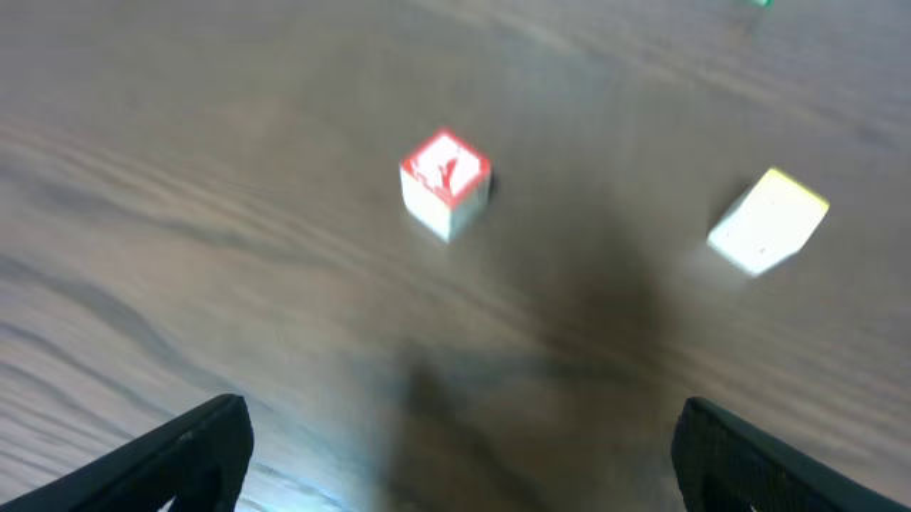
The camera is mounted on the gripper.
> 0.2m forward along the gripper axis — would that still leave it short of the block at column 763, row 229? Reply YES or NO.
NO
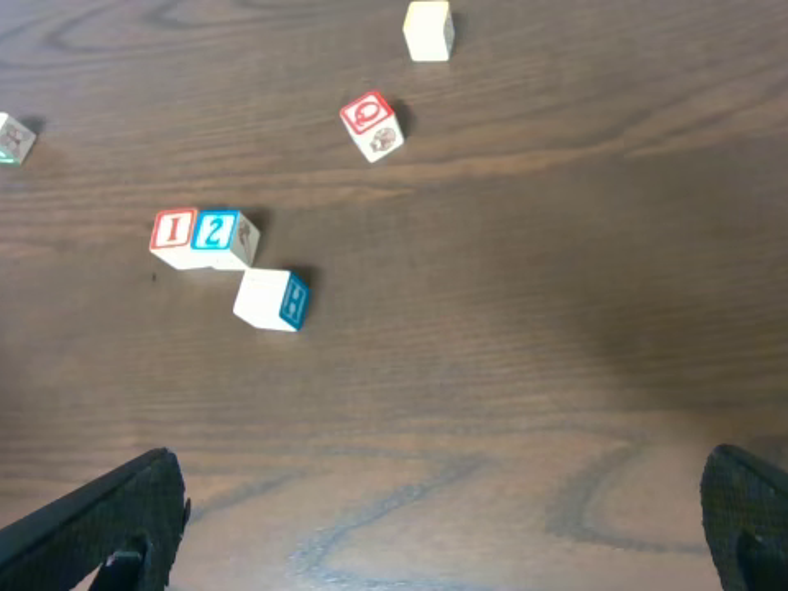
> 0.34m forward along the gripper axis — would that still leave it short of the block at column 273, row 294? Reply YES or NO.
NO
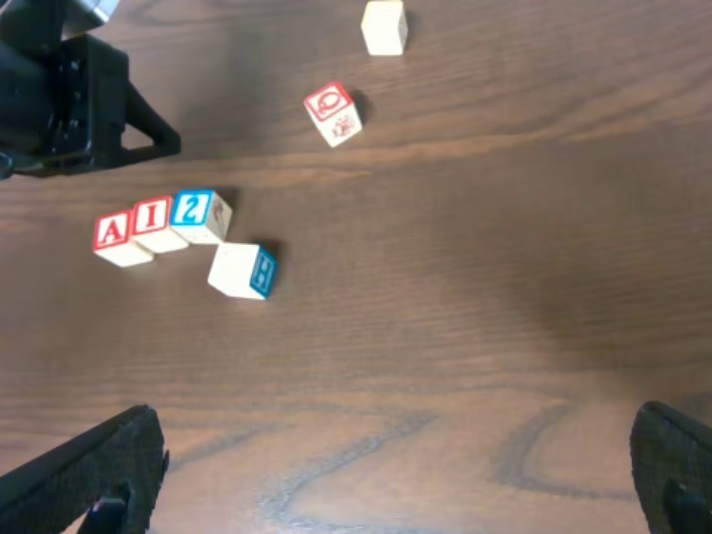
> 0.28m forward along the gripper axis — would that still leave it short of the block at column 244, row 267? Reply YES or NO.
NO
